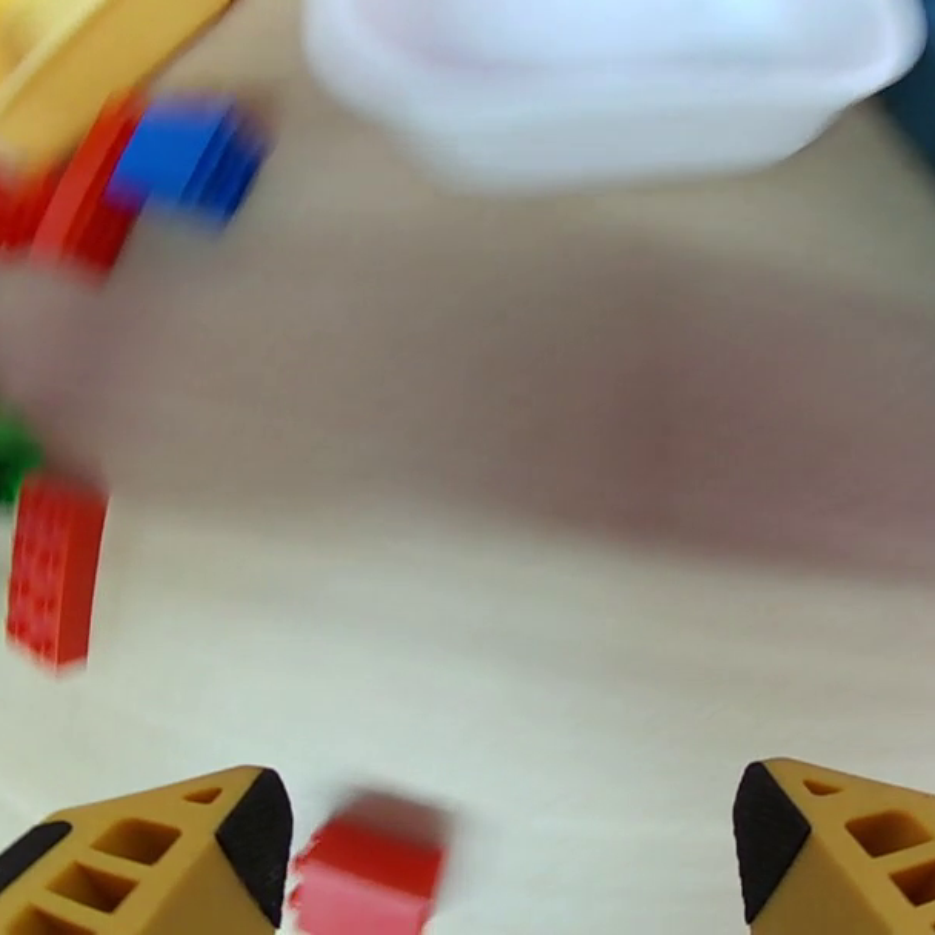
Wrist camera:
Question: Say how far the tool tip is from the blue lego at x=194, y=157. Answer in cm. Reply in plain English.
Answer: The blue lego at x=194, y=157 lies roughly 19.6 cm from the fingertips.

